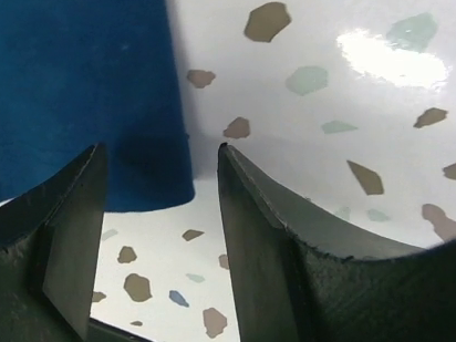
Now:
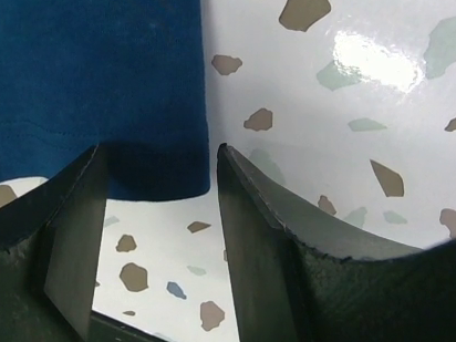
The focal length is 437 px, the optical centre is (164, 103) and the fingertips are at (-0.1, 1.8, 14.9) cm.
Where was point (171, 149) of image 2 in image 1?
[154, 162]
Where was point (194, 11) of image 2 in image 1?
[163, 32]
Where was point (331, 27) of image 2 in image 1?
[293, 36]
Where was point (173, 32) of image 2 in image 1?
[145, 53]
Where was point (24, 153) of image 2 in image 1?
[22, 172]
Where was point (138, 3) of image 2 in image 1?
[112, 29]
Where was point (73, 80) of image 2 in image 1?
[59, 102]
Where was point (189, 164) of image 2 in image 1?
[175, 173]
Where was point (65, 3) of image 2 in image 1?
[45, 33]
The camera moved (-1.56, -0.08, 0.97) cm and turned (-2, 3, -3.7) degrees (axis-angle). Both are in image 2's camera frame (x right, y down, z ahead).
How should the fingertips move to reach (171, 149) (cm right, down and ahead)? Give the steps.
In image 1: (154, 162)
Lens distortion: small
Without the rotation = (154, 162) rotated by (2, -3, 3.7) degrees = (128, 145)
Shift in x = 128 − 171 = -43 px
Pixels from centre = 128 − 164 = -36 px
Depth = (focal length × move right − pixels from centre × move ahead) ÷ shift = (437 × (-1.56) − (-36) × 0.97) ÷ (-43) = (-681.72 − (-34.92)) ÷ (-43) = -646.8 ÷ (-43) = 15.0 cm
Right of the camera = (x − centre x) × depth ÷ focal length = (171 − 164) × 15.0 ÷ 437 = 0.2 cm
Down from the camera = (y − centre y) × depth ÷ focal length = (149 − 103) × 15.0 ÷ 437 = 1.6 cm
From the fingertips = (right, down, depth) − fingertips = (0.2, 1.6, 15.0) − (-0.1, 1.8, 14.9) = (0.3, -0.2, 0.1) cm
Is that point where the fingertips would close? yes
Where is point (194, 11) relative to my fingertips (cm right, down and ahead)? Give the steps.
In image 1: (163, 32)
Lens distortion: small
Without the rotation = (163, 32) rotated by (2, -3, 3.7) degrees = (145, 16)
Shift in x = 145 − 194 = -49 px
Pixels from centre = 145 − 164 = -19 px
Depth = (focal length × move right − pixels from centre × move ahead) ÷ shift = (437 × (-1.56) − (-19) × 0.97) ÷ (-49) = (-681.72 − (-18.43)) ÷ (-49) = -663.29 ÷ (-49) = 13.5 cm
Right of the camera = (x − centre x) × depth ÷ focal length = (194 − 164) × 13.5 ÷ 437 = 0.9 cm
Down from the camera = (y − centre y) × depth ÷ focal length = (11 − 103) × 13.5 ÷ 437 = -2.8 cm
From the fingertips = (right, down, depth) − fingertips = (0.9, -2.8, 13.5) − (-0.1, 1.8, 14.9) = (1.0, -4.6, -1.4) cm
Is that point where the fingertips would close? no
